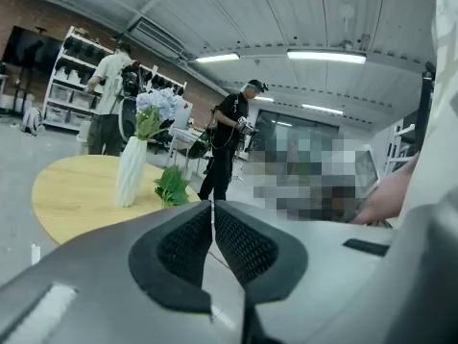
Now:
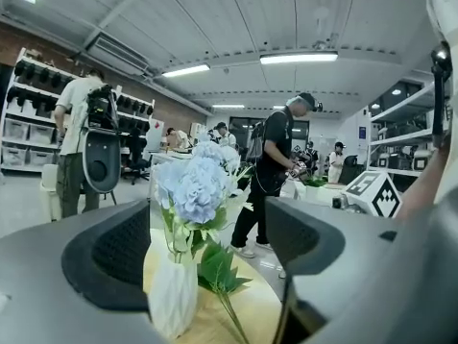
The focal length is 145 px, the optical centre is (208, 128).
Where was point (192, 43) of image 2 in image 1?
[225, 32]
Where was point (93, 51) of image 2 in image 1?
[135, 33]
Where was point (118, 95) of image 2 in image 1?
[154, 74]
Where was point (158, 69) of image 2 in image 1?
[193, 54]
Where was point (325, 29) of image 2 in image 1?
[355, 29]
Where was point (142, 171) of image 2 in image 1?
[166, 144]
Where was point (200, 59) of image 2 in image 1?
[232, 48]
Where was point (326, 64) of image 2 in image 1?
[355, 67]
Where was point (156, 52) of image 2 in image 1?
[191, 38]
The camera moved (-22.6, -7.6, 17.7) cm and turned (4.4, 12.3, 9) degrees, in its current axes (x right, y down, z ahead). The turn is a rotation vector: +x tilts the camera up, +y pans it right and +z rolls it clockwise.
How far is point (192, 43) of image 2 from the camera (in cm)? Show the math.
Same point in image 1: (225, 32)
Lens distortion: too large to triangulate
Depth by eye ≈ 252.8 cm
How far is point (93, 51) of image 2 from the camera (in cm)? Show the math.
Same point in image 1: (135, 33)
Lens distortion: too large to triangulate
Depth by eye ≈ 243.1 cm
